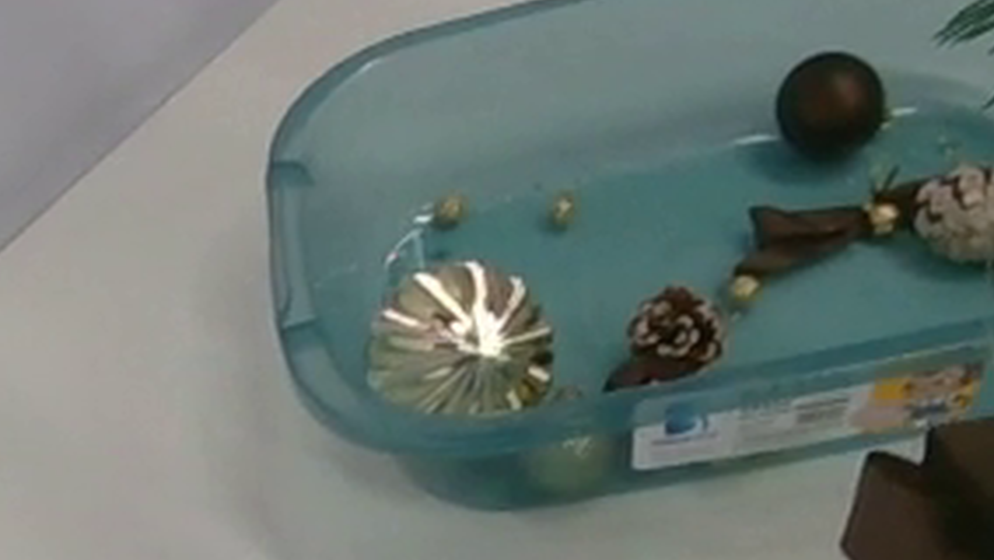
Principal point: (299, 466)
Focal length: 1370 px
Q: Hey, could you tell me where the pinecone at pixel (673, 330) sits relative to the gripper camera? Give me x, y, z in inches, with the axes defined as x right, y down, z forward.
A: [6.0, -2.2, 21.8]
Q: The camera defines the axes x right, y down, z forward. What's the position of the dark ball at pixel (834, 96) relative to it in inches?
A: [9.4, -6.5, 23.9]
